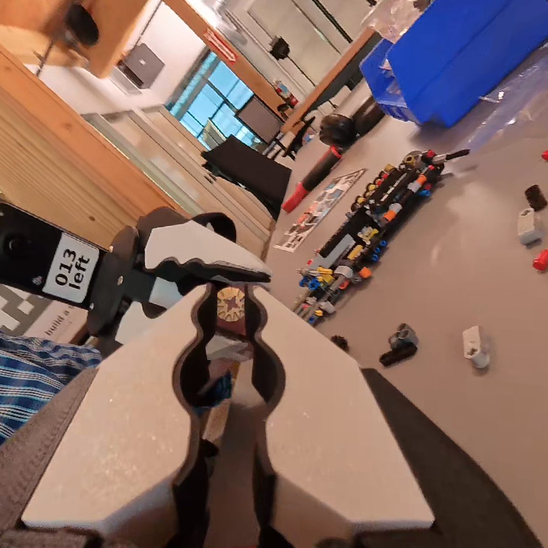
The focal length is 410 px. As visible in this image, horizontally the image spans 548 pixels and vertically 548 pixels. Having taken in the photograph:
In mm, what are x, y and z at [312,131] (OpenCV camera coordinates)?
(167, -676, 2185)

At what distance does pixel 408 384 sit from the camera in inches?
8.85

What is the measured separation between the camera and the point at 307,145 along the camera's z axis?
1.78 metres

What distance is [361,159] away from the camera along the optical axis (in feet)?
2.35

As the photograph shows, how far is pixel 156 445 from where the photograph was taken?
7.0 cm

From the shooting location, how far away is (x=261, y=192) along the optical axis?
1.25 metres

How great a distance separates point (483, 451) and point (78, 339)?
0.72 m

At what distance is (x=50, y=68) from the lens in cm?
446.7

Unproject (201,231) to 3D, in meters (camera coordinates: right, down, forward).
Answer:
(-0.036, -0.018, 0.198)

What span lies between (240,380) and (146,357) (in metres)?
0.34

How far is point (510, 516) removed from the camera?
0.06 m

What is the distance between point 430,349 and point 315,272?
15.8cm

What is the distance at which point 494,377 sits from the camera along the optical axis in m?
0.19

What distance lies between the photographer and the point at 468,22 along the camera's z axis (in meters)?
0.44

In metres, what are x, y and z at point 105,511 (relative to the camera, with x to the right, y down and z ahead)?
(-0.026, 0.037, 0.057)
